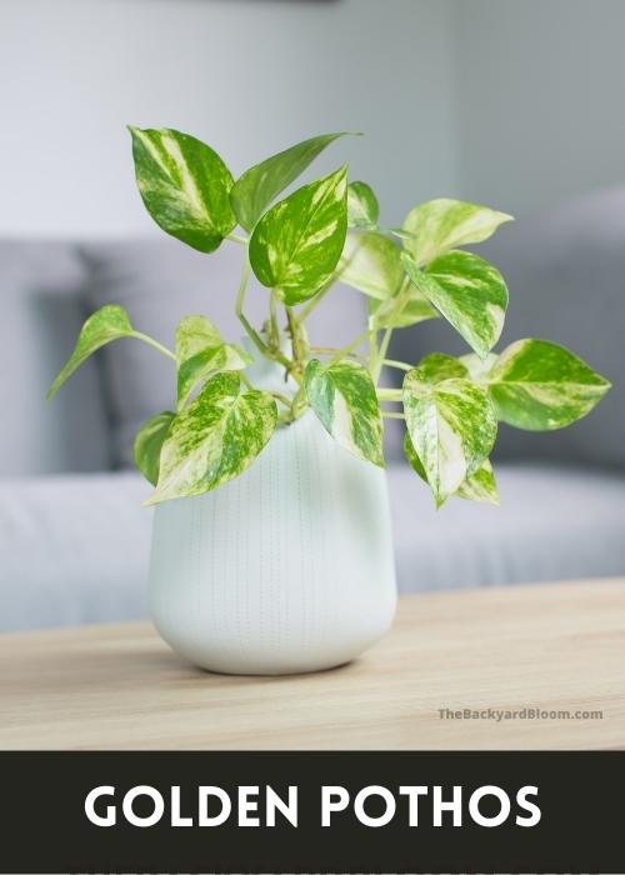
Need depth of the green and white leaf seen at (301, 239) from the camera.
around 104.2 cm
How far does the green and white leaf seen at (301, 239) sit from the golden pothos plant seen at (335, 375)?
around 7.7 cm
What's the depth of the golden pothos plant in this frame?
around 105.1 cm
I want to know how far the white ceramic pot is from the camera.
around 109.0 cm
